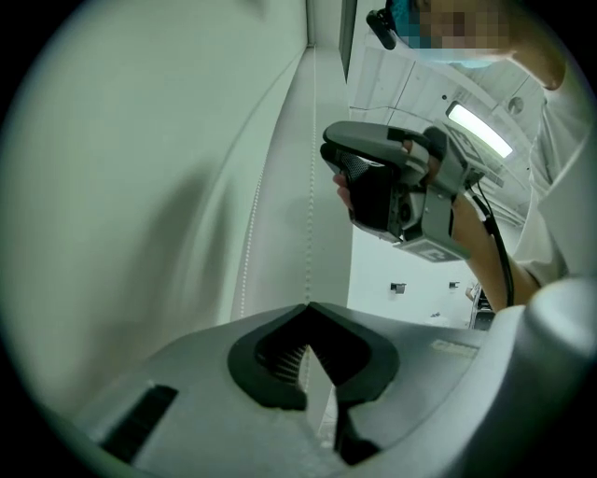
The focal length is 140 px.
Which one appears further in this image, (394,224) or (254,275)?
(254,275)

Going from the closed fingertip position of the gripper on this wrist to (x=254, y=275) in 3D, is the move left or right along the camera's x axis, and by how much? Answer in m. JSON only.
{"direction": "left", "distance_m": 0.090}

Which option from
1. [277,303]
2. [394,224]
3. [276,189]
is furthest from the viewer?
[276,189]

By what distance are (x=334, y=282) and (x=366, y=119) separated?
191.0 centimetres

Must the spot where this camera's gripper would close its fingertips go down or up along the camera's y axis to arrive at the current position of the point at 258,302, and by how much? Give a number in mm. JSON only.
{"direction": "down", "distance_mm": 55}

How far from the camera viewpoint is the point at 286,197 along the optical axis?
25.2 cm

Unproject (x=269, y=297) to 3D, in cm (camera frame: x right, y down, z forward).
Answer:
(-5.4, 9.9, 22.1)

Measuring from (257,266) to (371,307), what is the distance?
1.822m

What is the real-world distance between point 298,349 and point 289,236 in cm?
17.2

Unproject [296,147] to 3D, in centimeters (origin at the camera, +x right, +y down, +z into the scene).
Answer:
(-1.2, -19.4, 27.3)

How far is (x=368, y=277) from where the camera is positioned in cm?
163.5

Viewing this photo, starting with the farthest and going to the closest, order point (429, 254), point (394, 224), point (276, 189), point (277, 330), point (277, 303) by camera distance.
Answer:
point (276, 189)
point (277, 303)
point (394, 224)
point (429, 254)
point (277, 330)

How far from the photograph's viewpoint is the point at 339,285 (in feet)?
0.697

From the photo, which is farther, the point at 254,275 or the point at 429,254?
the point at 254,275

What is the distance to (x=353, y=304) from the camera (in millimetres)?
1582

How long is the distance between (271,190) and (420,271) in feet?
7.252

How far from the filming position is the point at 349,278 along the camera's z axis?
213 mm

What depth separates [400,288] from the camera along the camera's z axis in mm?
1516

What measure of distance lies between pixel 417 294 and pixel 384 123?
86.89 inches

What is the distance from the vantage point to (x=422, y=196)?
0.093 m

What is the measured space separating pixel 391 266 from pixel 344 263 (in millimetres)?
1823

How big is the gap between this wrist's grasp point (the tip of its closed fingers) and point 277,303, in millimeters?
128

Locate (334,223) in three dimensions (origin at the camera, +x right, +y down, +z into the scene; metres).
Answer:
(0.056, -0.025, 0.235)

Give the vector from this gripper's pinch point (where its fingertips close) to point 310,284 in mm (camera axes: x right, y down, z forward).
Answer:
(6, 20, 107)

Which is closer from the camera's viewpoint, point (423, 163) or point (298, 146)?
point (423, 163)

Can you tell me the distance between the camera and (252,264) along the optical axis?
9.28 inches

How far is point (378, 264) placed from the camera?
5.438ft
